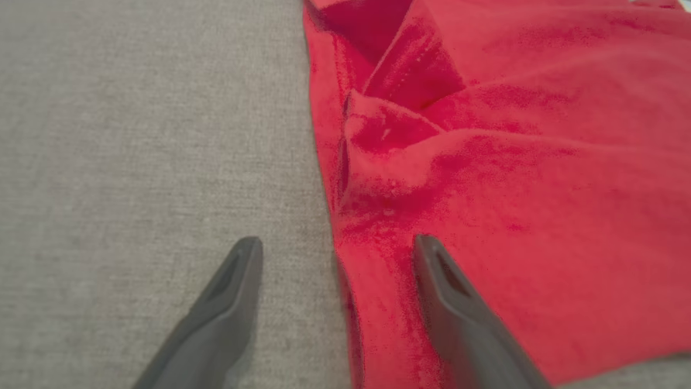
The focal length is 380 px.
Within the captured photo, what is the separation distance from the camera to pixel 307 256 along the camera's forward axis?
0.11 meters

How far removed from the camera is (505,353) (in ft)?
0.22

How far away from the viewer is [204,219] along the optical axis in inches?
4.46

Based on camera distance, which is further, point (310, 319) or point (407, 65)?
point (407, 65)

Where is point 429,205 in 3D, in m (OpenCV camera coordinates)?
(0.027, 0.004, 0.121)

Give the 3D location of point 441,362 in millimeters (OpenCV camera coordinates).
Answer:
(24, 42, 92)

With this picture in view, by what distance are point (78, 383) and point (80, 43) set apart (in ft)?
0.49

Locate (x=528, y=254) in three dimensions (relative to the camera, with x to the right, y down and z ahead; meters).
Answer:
(0.056, 0.018, 0.114)

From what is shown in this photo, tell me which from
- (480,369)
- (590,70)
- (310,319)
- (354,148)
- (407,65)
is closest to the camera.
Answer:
(480,369)

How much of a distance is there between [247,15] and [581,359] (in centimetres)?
20.2

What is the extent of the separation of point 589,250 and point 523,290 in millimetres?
29

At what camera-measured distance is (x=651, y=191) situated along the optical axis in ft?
0.42

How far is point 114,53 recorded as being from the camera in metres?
0.16

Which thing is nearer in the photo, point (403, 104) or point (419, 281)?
point (419, 281)

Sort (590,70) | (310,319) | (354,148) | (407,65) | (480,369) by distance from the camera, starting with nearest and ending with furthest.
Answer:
(480,369), (310,319), (354,148), (407,65), (590,70)

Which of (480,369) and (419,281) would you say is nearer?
(480,369)

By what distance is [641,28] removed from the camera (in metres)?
0.22

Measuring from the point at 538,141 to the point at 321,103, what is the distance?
81 mm

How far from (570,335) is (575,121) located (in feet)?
0.32

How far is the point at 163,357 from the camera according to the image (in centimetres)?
6.5

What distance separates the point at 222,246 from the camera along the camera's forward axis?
10.9 cm

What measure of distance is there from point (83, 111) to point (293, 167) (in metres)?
0.08

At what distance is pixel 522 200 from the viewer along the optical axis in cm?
12.5
